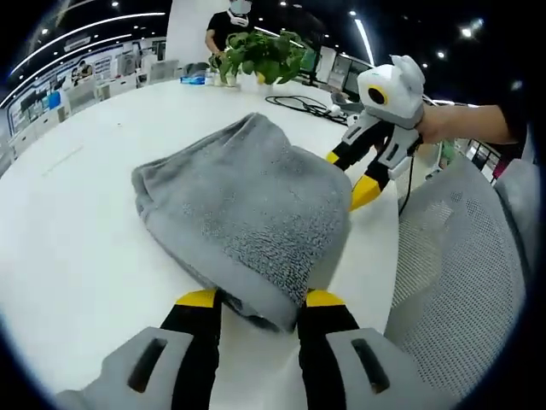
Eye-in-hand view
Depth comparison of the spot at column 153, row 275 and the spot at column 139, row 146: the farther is the spot at column 139, row 146.
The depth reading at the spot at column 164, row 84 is 68.2 cm.
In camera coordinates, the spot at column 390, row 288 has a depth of 14.7 cm.
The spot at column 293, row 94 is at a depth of 75.2 cm.
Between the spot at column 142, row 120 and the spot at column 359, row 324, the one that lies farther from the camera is the spot at column 142, row 120.
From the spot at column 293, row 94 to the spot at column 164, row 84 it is 69.6 cm.
